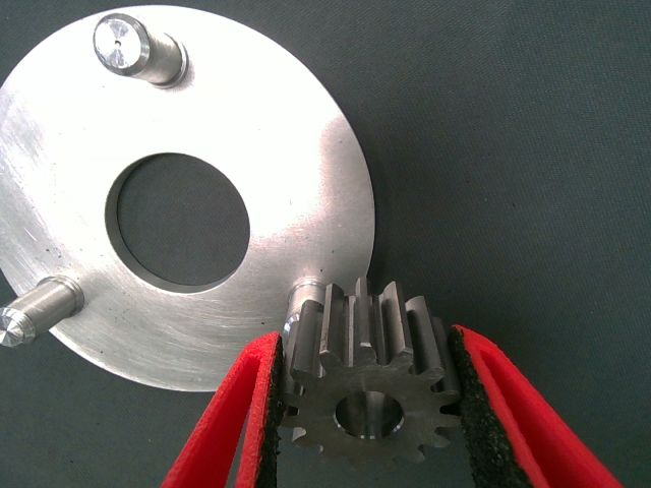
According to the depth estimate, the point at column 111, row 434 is 17.6 centimetres from the camera.
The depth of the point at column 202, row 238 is 14.6 centimetres.
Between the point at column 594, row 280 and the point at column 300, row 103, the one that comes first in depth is the point at column 300, row 103.
